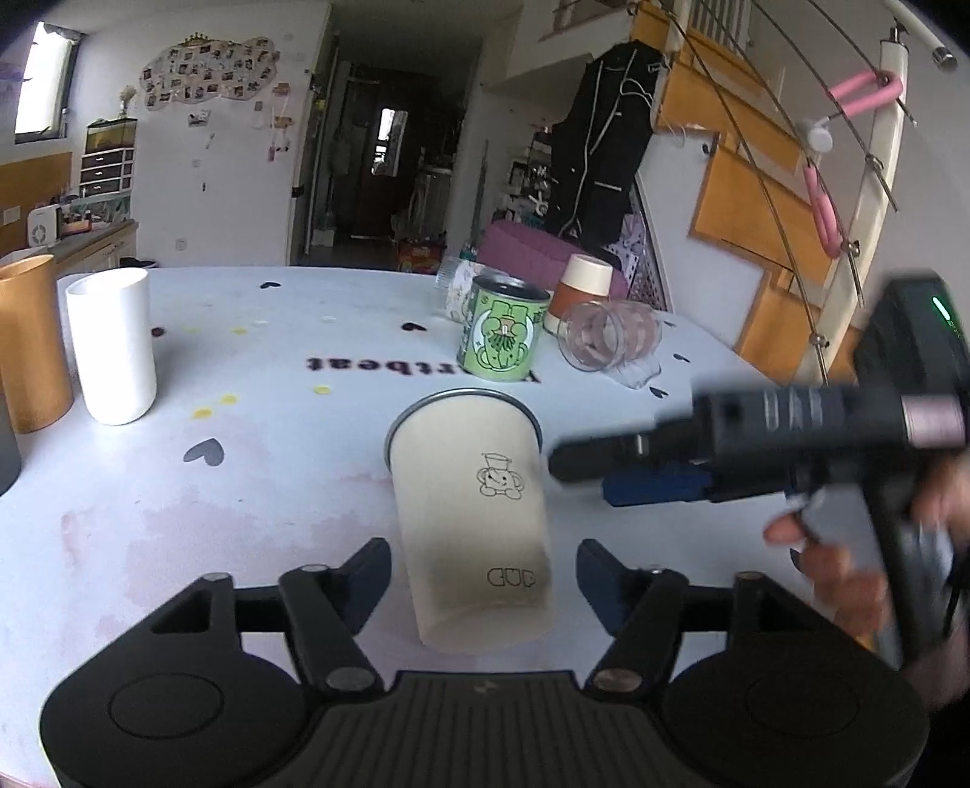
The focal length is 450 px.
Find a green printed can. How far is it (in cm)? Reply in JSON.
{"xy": [502, 334], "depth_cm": 38.6}
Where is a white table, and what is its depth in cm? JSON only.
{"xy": [243, 473], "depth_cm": 24.4}
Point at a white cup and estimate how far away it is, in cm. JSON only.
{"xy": [111, 345], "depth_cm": 21.1}
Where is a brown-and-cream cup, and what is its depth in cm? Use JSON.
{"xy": [578, 290], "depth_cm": 51.9}
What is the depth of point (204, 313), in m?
0.42
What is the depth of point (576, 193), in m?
1.14
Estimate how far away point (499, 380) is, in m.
0.41
